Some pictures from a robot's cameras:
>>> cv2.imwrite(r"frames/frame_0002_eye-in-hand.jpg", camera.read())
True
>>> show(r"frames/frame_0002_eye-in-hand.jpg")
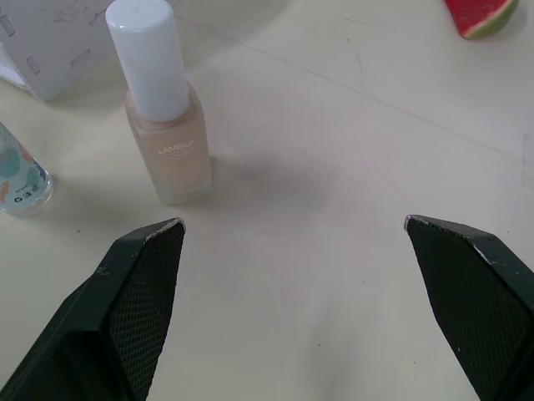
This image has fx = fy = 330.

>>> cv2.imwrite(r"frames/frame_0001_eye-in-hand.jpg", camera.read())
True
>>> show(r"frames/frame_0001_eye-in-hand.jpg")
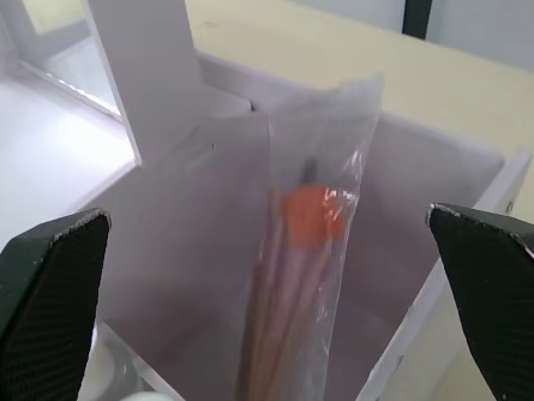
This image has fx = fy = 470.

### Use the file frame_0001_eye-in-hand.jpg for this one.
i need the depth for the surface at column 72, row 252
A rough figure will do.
The camera is separated from the surface at column 72, row 252 by 8 cm.

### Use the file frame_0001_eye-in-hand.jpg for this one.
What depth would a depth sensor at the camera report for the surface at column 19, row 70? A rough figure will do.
From the lens, the surface at column 19, row 70 is about 27 cm away.

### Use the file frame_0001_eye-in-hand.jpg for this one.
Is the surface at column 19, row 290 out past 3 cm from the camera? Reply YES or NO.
YES.

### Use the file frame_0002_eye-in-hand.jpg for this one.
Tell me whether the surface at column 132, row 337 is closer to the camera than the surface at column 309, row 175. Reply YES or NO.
YES.

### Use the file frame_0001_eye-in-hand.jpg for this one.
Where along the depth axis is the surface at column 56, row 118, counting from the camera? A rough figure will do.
The photo places the surface at column 56, row 118 at a depth of 22 cm.

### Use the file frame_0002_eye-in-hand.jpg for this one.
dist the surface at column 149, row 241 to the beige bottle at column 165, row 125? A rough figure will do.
The 3D distance between the surface at column 149, row 241 and the beige bottle at column 165, row 125 comes to 9 cm.

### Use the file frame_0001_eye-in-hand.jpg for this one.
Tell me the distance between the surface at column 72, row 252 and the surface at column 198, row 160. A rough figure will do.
A string stretched from the surface at column 72, row 252 to the surface at column 198, row 160 would measure 13 cm.

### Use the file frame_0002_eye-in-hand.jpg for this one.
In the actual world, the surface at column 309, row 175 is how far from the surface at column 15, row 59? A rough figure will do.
As the crow flies, the surface at column 309, row 175 to the surface at column 15, row 59 is 20 cm.

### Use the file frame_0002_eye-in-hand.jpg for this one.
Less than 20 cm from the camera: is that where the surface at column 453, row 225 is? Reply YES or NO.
YES.

